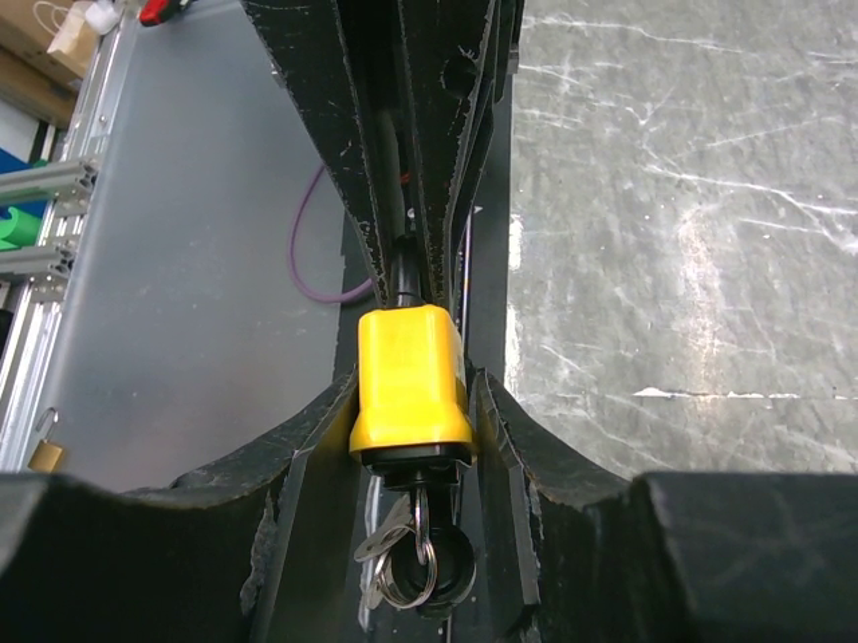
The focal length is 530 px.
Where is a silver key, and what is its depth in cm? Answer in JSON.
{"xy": [394, 528], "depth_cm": 12.9}
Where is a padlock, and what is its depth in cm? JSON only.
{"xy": [46, 458], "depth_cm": 56.0}
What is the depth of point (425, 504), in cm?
12.3
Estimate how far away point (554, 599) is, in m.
0.058
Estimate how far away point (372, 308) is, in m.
0.493
